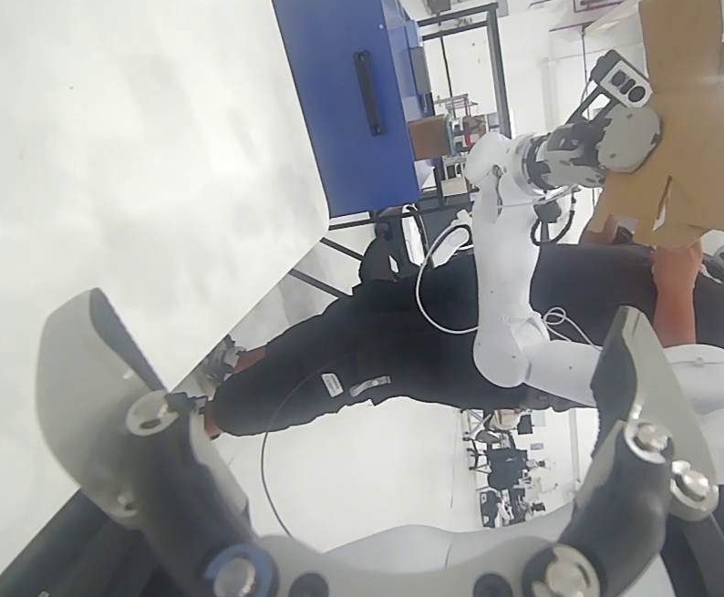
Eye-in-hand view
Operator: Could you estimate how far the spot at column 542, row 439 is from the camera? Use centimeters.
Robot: 551.4 cm
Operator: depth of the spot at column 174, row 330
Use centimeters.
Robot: 37.6 cm
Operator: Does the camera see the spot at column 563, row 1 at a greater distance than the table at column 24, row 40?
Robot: Yes
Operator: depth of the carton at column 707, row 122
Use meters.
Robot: 0.296 m
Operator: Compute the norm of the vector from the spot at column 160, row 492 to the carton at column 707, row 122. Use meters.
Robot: 0.404 m
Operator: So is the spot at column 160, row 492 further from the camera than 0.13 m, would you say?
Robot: No
